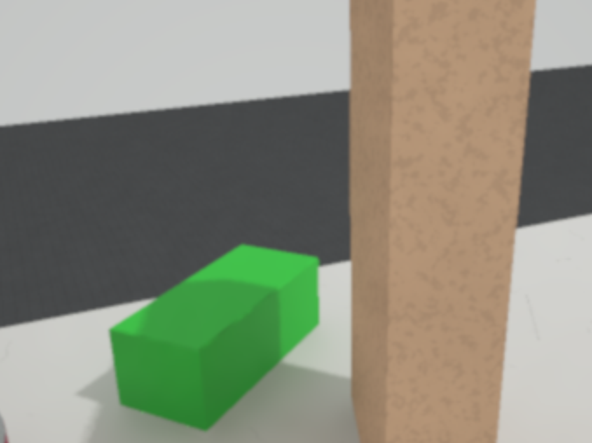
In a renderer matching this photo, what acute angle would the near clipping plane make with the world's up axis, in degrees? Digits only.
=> 19
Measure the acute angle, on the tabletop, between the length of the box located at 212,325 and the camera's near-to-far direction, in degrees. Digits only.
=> 29
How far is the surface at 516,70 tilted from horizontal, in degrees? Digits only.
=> 90
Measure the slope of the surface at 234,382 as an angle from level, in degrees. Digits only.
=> 90
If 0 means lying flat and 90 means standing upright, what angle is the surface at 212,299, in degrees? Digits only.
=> 0
